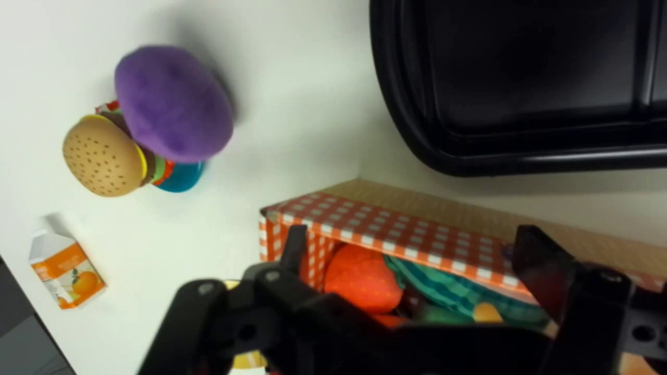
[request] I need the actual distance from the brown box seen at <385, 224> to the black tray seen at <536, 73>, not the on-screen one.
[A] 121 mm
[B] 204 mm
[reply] A
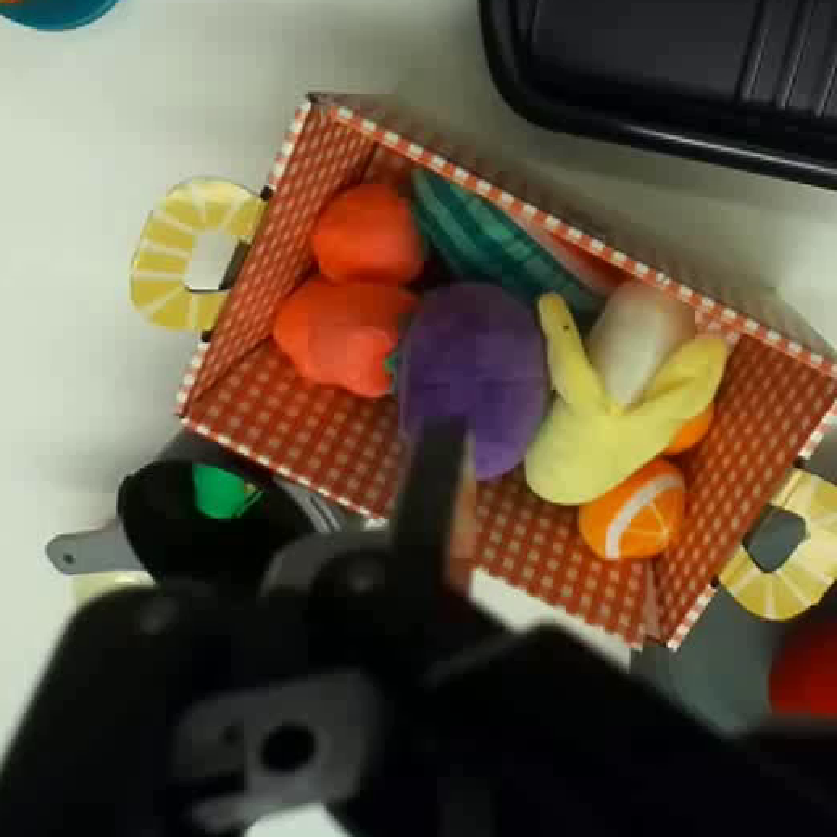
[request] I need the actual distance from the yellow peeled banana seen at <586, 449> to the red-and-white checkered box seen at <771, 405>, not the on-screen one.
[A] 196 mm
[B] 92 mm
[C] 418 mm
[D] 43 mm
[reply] B
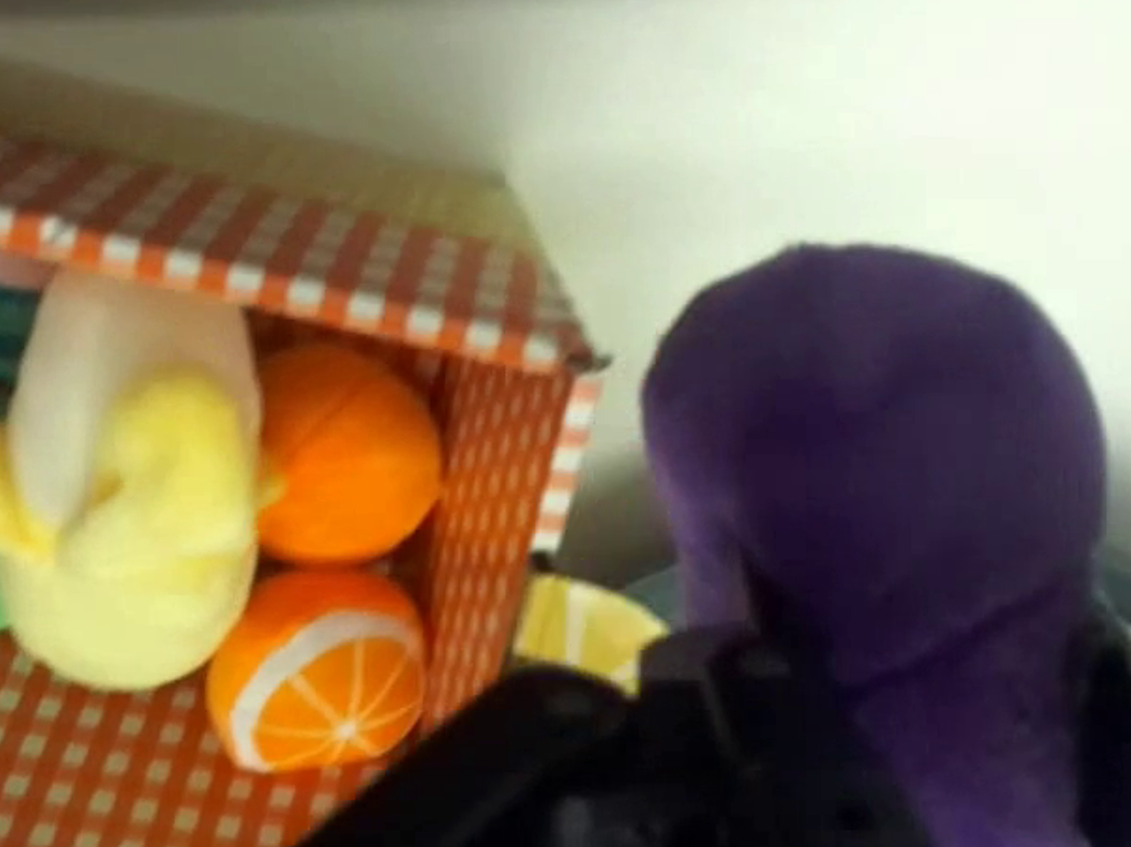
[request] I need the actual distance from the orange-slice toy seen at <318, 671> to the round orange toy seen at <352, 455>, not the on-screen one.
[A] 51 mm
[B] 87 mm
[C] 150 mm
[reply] A
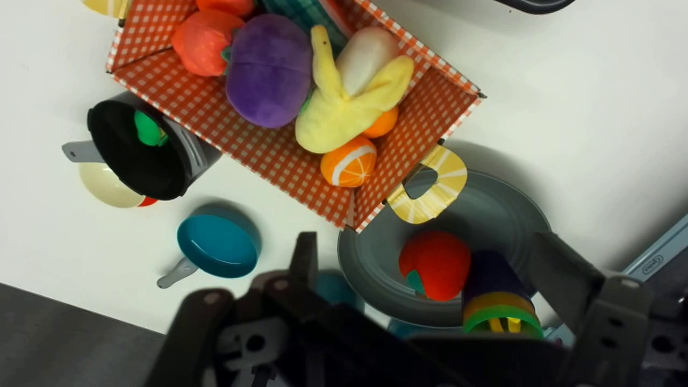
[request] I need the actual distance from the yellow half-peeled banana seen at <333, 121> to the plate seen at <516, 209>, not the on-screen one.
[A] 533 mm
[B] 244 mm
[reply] B
